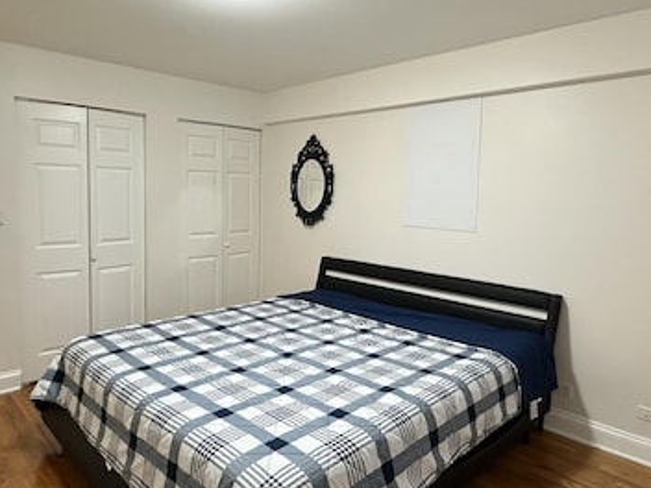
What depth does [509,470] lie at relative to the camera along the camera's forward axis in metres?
2.59

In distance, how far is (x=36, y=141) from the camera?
11.4 ft

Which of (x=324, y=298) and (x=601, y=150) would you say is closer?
(x=601, y=150)

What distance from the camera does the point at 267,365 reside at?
237 centimetres

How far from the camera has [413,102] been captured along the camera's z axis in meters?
3.48

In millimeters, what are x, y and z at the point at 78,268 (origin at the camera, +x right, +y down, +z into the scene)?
(-1904, 184, 3774)

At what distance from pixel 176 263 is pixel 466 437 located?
3.01 metres

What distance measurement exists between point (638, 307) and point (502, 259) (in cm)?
81

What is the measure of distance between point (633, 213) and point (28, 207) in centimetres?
391

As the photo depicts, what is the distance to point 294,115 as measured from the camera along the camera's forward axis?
442 cm

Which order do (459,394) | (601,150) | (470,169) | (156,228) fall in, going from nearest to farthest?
(459,394), (601,150), (470,169), (156,228)

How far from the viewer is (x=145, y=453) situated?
1.85 meters

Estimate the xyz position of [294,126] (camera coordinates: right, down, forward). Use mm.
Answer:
(-287, -1139, 4580)

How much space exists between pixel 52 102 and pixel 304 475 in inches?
129

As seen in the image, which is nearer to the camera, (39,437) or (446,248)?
(39,437)

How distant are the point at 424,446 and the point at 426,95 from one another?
2385 millimetres

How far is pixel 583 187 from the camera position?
277 centimetres

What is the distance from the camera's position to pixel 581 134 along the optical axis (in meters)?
2.75

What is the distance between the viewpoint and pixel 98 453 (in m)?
2.15

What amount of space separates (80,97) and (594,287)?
3753 mm

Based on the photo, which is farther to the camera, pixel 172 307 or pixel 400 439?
pixel 172 307

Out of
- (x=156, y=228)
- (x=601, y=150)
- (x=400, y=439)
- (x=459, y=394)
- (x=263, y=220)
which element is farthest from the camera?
(x=263, y=220)

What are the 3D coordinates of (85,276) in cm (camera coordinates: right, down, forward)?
(-187, 24, 382)
